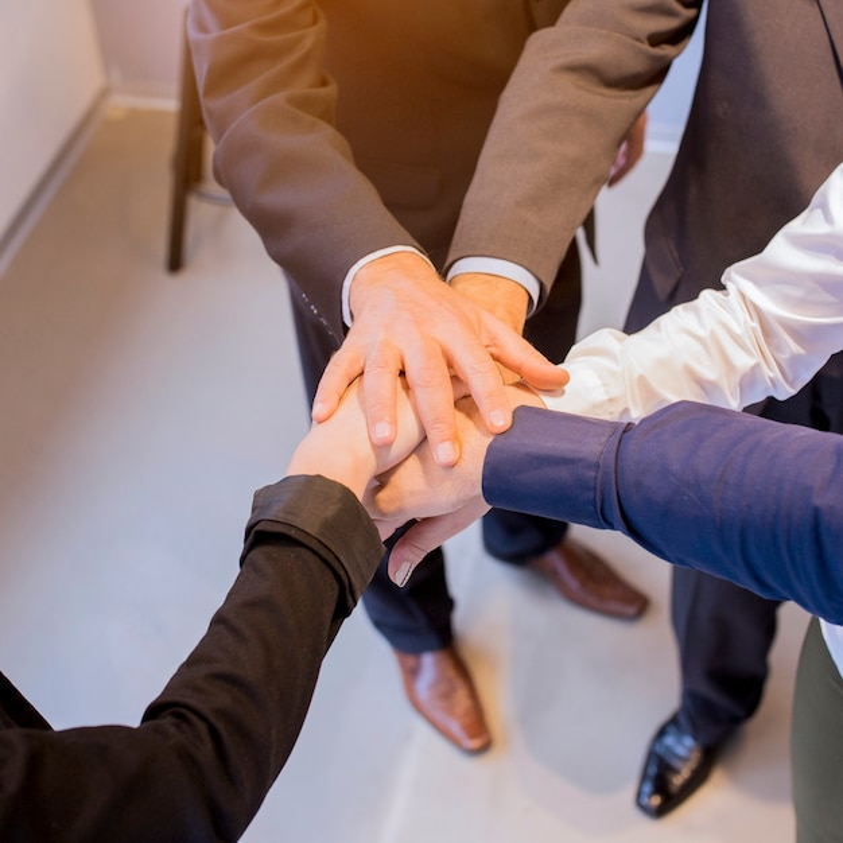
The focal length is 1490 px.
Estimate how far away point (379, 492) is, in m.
1.615
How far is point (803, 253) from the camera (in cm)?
157.0
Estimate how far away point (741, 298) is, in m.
1.618
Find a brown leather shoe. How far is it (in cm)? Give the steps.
Location: (589, 581)
Opposite edges: (542, 554), (643, 612)
Size in the image = sqrt((643 - 542)**2 + (612 - 554)**2) = 116 px
Real size ~ 18.7 cm
Distance from the camera = focal length * real size / size in the image = 1490 * 18.7 / 116 = 240.2 cm
